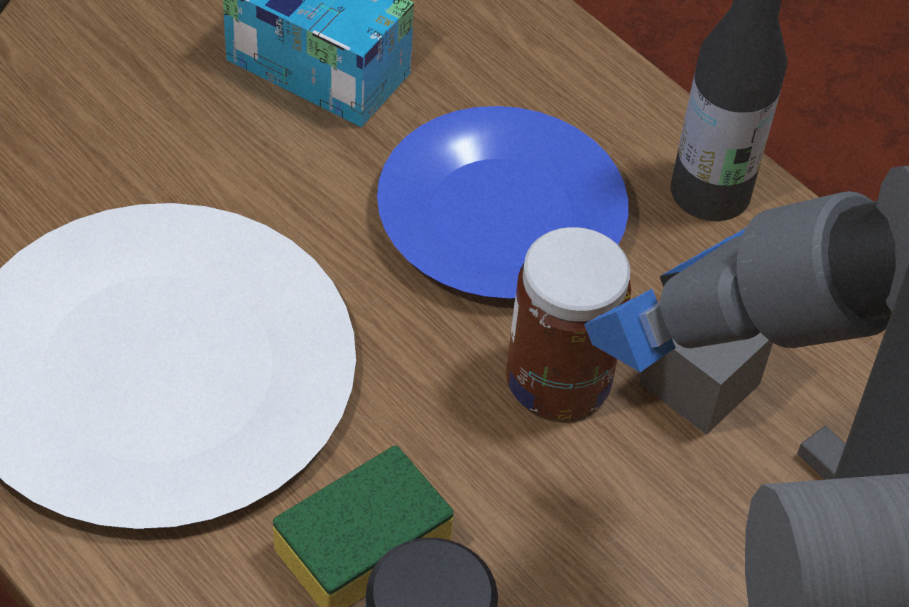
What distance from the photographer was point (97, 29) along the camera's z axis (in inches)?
57.18

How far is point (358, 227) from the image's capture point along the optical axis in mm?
1346

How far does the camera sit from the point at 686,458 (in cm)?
124.1

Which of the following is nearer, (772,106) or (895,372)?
(895,372)

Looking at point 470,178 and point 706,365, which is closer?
point 706,365

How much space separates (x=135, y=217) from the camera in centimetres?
132.2

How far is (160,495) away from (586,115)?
0.455 m

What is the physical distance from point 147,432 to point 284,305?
0.133 metres

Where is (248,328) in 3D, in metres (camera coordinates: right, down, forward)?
(-0.140, 0.017, 1.281)

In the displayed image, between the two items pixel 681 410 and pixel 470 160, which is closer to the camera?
pixel 681 410

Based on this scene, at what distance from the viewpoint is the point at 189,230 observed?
132.0 cm

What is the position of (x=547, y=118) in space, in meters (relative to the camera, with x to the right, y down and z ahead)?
(0.069, -0.138, 1.395)

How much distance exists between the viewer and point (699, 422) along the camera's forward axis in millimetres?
1251

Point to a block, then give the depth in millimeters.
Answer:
[822,452], 1232 millimeters

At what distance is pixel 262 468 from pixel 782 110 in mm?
1492

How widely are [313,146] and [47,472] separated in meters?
0.336

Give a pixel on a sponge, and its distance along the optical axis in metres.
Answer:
[358, 526], 1.154 metres

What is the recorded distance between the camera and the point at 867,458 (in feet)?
2.257

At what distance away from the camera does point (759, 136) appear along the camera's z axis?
130.3 centimetres
